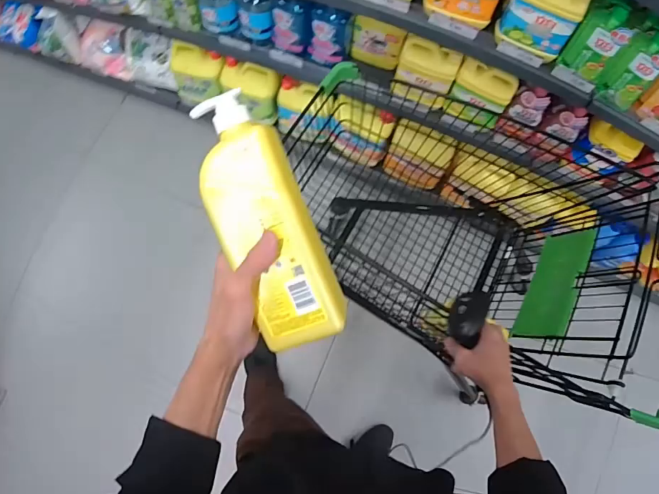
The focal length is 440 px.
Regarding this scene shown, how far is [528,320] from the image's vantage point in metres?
0.879

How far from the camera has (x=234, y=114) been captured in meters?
0.410

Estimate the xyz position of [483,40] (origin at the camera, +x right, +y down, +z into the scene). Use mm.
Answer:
(334, -447, 842)

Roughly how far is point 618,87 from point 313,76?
0.815 meters

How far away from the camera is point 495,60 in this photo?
90.0 cm

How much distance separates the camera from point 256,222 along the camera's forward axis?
401mm

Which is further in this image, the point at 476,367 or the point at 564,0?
the point at 564,0

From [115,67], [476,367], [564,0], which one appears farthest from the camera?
[115,67]

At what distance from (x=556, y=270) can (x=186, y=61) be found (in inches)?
52.50

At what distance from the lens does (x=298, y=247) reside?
1.338ft

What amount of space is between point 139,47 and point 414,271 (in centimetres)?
129.3

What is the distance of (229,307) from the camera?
399 mm

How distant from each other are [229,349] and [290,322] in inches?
2.60

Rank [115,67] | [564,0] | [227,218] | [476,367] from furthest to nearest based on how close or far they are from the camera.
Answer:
1. [115,67]
2. [564,0]
3. [476,367]
4. [227,218]

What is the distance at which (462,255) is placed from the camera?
1147mm

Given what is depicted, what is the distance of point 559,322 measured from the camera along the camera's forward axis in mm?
826

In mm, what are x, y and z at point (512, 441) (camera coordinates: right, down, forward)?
(232, 258, 499)

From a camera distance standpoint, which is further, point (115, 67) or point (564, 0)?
point (115, 67)

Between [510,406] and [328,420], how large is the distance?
975 millimetres

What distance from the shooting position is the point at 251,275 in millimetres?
396

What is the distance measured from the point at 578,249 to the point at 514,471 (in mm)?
600

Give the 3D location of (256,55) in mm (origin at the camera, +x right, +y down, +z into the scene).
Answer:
(-221, -559, 1199)
